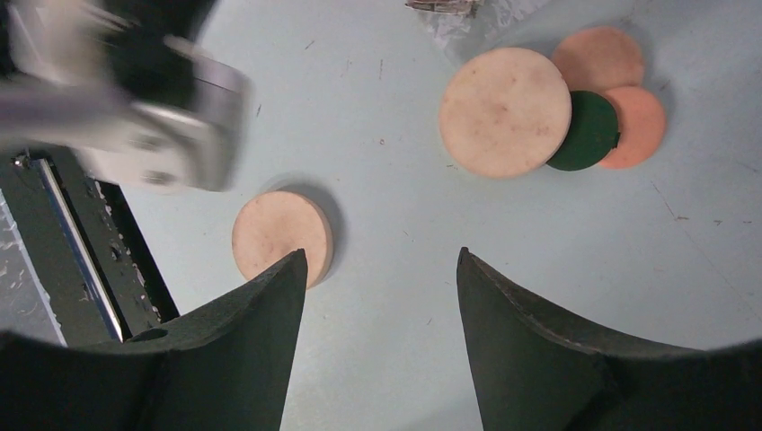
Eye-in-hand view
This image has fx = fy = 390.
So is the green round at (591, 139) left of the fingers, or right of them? Right.
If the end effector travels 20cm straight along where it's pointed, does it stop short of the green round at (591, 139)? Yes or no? No.
